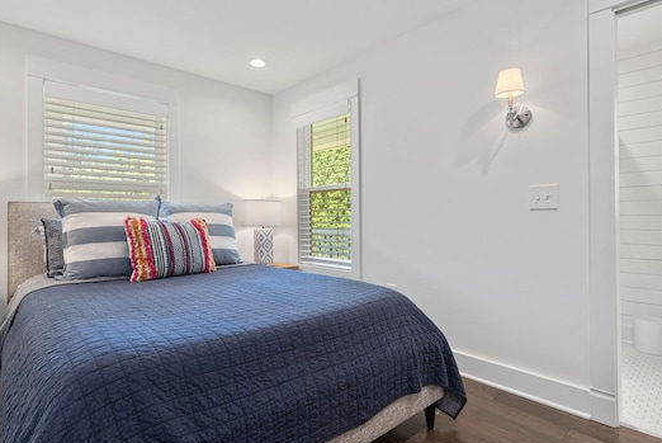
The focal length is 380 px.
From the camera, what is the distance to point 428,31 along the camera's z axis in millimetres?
2693

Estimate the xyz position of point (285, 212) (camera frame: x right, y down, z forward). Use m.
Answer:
(-0.48, -0.09, 3.92)

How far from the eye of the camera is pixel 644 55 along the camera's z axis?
3065 mm

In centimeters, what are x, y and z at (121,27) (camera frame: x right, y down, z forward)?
(-149, -137, 259)

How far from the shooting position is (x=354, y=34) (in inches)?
111

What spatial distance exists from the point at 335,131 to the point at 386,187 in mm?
818

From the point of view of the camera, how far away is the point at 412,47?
9.12 ft

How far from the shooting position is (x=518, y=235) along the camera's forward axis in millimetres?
2270

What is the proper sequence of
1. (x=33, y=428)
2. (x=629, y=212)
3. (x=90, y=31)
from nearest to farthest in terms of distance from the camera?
(x=33, y=428) < (x=90, y=31) < (x=629, y=212)

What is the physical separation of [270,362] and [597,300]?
5.69ft

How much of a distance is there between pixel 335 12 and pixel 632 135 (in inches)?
101

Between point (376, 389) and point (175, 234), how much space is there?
60.9 inches

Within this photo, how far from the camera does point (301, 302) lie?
1.58m

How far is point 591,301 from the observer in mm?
1998

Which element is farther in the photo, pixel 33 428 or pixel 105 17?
pixel 105 17

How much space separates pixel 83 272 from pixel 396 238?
2099mm

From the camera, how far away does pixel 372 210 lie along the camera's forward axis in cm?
309

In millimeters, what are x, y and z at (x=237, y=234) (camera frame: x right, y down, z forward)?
(-952, 129, 3764)

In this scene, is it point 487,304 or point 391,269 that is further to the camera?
point 391,269

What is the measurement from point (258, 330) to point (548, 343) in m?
1.75

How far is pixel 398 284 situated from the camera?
291 cm

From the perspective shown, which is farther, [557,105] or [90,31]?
[90,31]

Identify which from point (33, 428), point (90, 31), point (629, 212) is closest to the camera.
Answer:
point (33, 428)
